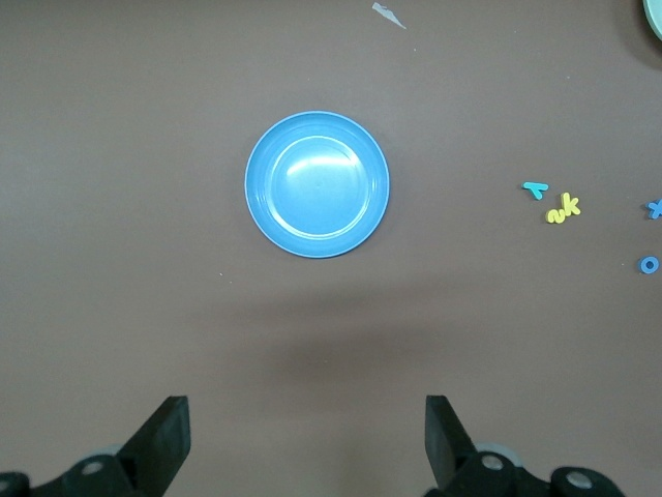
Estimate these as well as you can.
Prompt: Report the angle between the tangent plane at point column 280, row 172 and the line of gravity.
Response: roughly 85 degrees

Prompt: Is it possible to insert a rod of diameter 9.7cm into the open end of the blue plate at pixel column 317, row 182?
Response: yes

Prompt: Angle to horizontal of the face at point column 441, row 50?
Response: roughly 0 degrees

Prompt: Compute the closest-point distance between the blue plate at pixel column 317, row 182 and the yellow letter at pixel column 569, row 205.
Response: roughly 24.9cm

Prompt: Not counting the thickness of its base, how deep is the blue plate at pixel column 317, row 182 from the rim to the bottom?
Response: roughly 1.5cm

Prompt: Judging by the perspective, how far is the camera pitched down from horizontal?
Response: roughly 84 degrees

